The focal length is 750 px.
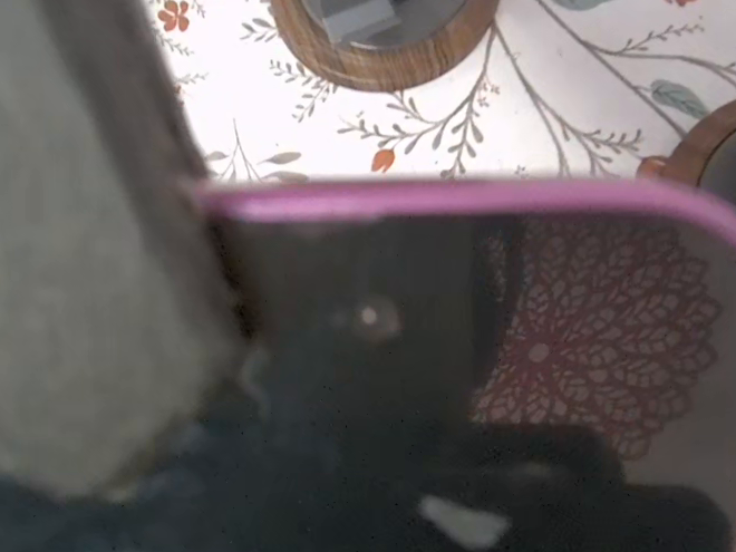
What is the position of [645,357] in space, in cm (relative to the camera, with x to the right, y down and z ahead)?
(1.8, 0.6, 5.2)

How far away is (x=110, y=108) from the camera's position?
0.040 m

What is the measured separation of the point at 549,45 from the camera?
1.048ft

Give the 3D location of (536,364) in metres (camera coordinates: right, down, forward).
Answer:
(0.011, 0.006, 0.052)

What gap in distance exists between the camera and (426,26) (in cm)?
30.6

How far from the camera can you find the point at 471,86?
1.033ft

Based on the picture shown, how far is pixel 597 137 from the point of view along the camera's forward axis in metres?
0.307

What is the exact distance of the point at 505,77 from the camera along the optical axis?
0.316 m

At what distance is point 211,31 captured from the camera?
325 millimetres

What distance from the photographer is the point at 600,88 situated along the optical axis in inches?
12.32

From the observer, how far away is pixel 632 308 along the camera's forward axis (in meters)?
0.051

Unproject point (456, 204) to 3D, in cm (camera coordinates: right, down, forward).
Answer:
(0.5, -0.4, 4.9)
